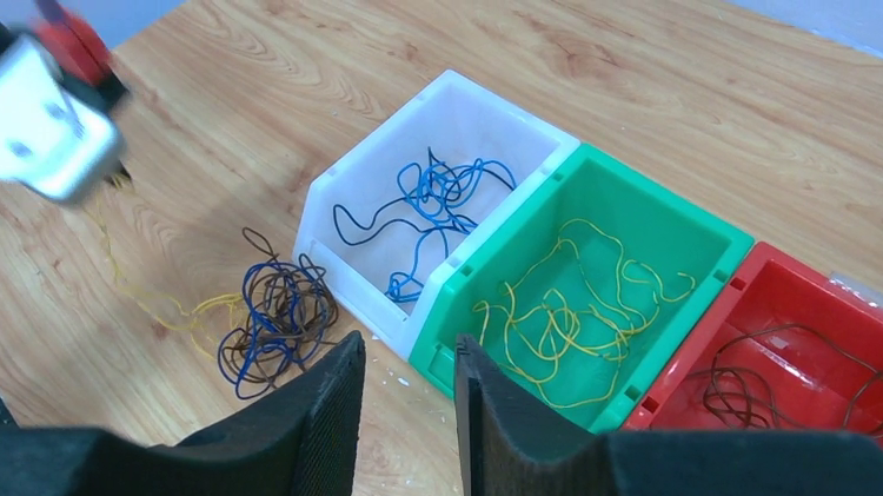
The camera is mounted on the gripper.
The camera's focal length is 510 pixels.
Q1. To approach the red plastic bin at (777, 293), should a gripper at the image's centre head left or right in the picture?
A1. right

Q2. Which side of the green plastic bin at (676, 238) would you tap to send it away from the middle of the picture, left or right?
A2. left

